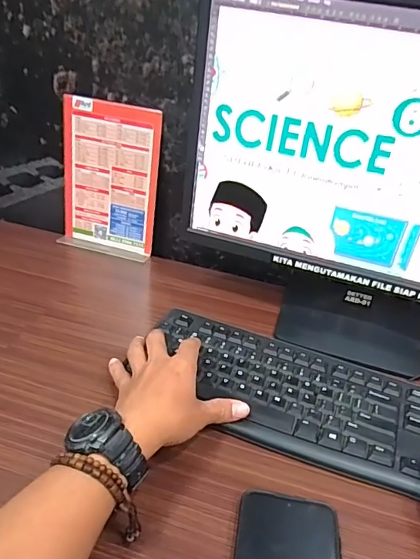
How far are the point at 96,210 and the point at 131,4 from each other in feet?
0.906

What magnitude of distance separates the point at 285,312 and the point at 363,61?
0.996 ft

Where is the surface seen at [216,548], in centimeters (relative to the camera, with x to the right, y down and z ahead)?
(0.5, 21.3, 33.7)

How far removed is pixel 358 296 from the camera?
627 mm

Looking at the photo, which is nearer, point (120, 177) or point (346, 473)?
point (346, 473)

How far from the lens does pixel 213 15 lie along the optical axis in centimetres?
51.3

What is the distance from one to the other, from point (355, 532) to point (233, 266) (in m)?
0.468

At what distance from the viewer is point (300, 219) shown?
22.52 inches

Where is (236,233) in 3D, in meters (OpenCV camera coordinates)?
(0.034, -0.057, 0.605)

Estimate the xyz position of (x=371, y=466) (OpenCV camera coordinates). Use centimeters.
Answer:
(14.9, 17.4, 40.5)

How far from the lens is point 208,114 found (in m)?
0.555

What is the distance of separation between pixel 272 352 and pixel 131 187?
34.9 cm

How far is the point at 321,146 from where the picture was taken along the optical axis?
528 mm

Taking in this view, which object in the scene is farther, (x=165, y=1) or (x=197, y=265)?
(x=197, y=265)

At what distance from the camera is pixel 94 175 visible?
2.377ft

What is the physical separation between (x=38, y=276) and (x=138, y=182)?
8.22 inches

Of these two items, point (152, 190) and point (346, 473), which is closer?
point (346, 473)

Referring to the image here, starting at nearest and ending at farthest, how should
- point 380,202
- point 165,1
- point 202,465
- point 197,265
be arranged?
point 202,465
point 380,202
point 165,1
point 197,265

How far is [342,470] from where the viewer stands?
40.6 centimetres

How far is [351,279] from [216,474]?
306 millimetres

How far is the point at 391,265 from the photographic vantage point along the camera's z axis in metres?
0.554

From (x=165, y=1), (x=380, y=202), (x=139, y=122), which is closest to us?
(x=380, y=202)

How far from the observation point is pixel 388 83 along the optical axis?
0.485 meters
